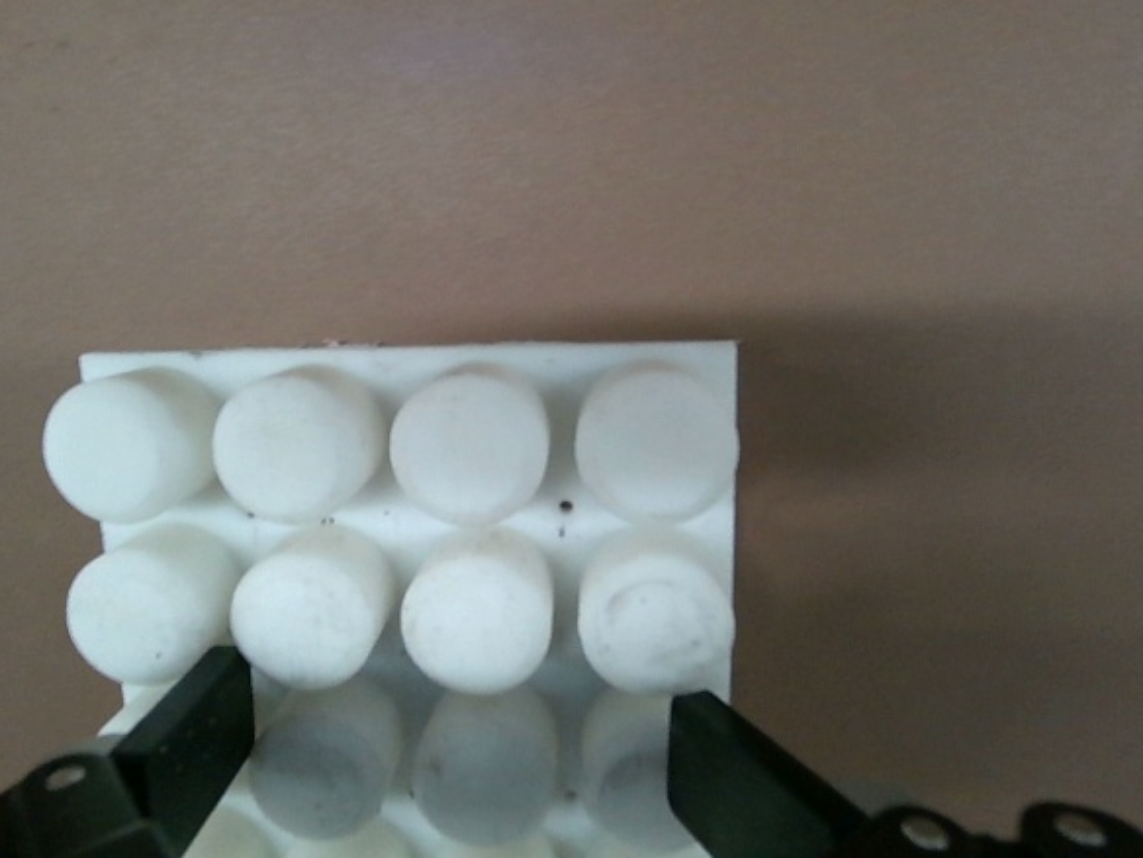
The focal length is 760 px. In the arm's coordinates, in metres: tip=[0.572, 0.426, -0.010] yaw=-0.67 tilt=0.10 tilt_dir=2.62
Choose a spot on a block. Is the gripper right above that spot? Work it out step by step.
Block: at (458, 549)
Where the gripper would land: (477, 666)
Error right in the image ~ 0.003 m
Error up in the image ~ 0.038 m
Image right, in the arm's axes = (cos(yaw), sin(yaw)) = (cos(-0.67), sin(-0.67)) = (0.784, -0.621)
Image up, in the arm's axes = (-sin(yaw), cos(yaw)) = (0.621, 0.784)
Move = error right * image right + error up * image up = 0.003 * (0.784, -0.621) + 0.038 * (0.621, 0.784) = (0.026, 0.028) m
New position = tip + move = (0.572, 0.426) + (0.026, 0.028) = (0.598, 0.454) m
Distance to move = sqrt(0.026**2 + 0.028**2) = 0.038 m
Lined up (within 0.02 m)? 0.038 >= 0.02, so no
